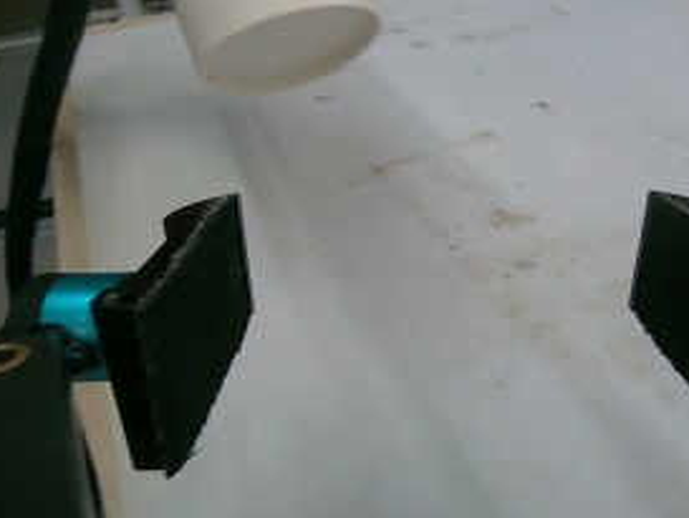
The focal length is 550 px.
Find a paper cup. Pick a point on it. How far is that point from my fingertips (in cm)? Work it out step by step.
Where the fingertips would meet: pixel (441, 289), depth ≈ 11.2 cm
Paper cup: pixel (278, 16), depth ≈ 13.2 cm
Forward = object depth − fingertip depth = 13.2 − 11.2 = 2.0 cm
Right of the fingertips ≈ -3.8 cm
Down from the fingertips ≈ -6.4 cm
Straight-line distance = √(forward² + right² + down²) = √(2.0² + (-3.8)² + (-6.4)²) = 7.7 cm
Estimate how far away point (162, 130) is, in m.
0.329
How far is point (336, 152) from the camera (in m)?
0.300
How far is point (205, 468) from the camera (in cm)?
16.8
